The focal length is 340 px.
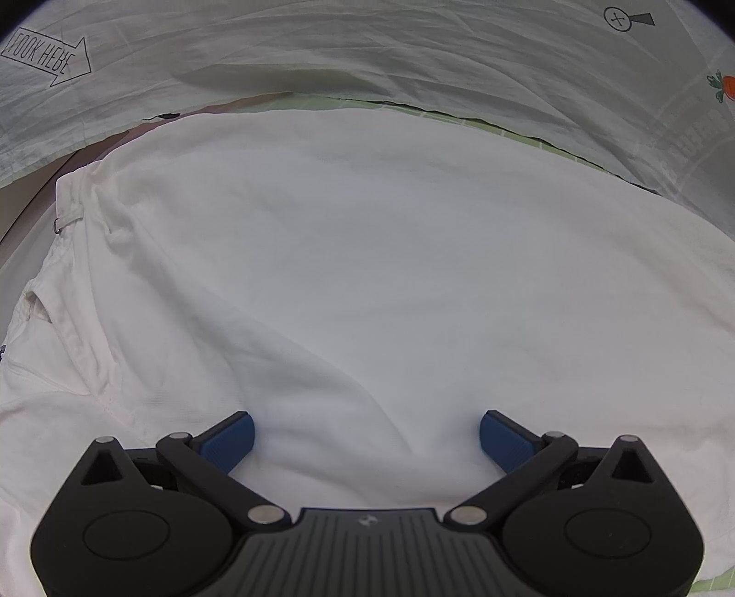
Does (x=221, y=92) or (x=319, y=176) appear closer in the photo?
(x=319, y=176)

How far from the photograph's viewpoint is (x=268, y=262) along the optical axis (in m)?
0.175

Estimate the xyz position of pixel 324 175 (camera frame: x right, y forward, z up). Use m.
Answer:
(-0.029, 0.212, 0.104)

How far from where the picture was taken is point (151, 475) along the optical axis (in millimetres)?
78

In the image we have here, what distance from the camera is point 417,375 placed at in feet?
0.490

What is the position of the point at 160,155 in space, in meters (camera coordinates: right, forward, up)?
(-0.173, 0.220, 0.146)

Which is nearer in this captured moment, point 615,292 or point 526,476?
point 526,476

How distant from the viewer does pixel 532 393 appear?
14.4 centimetres

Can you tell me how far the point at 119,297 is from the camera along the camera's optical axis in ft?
0.521

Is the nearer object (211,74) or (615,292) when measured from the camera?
(615,292)

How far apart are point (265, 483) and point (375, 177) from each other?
191 millimetres

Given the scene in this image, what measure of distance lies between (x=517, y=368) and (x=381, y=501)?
0.086 m

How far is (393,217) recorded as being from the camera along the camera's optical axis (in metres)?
0.194

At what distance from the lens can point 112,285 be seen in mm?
162

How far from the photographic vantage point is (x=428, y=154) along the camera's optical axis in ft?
0.744

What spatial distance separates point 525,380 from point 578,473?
0.070 meters

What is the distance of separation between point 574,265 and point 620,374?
0.073 m

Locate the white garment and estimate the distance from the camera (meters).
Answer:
(368, 257), 0.178 meters
